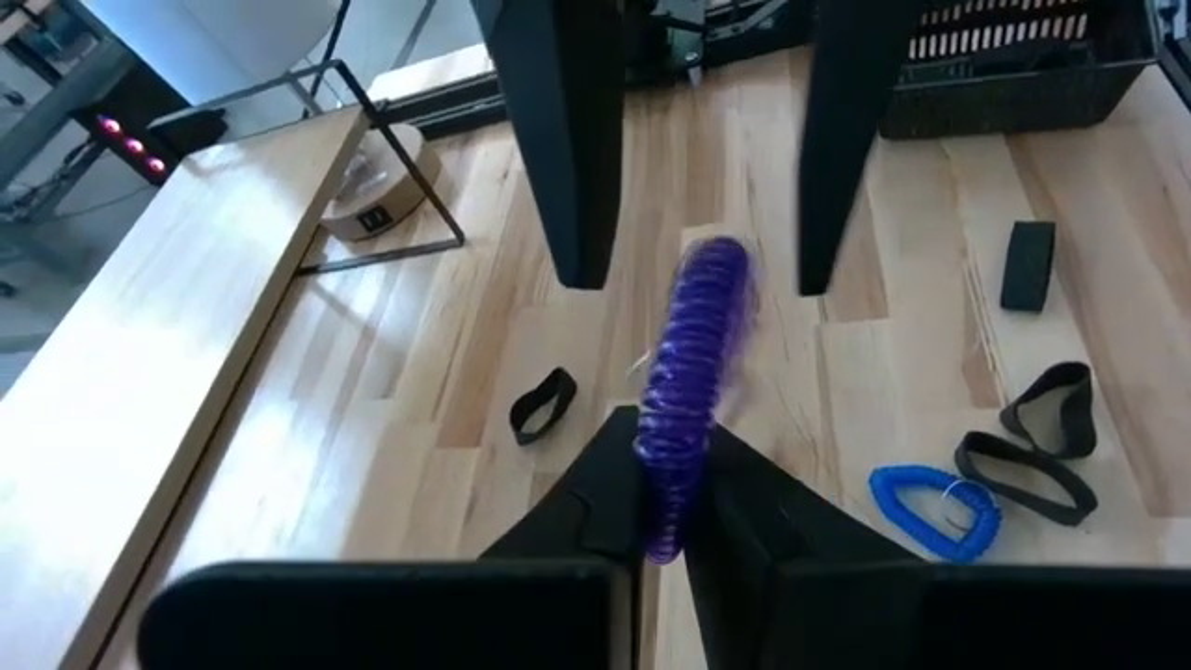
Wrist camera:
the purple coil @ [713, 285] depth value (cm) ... 9
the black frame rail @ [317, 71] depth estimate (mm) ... 455
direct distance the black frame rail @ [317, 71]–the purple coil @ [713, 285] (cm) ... 48
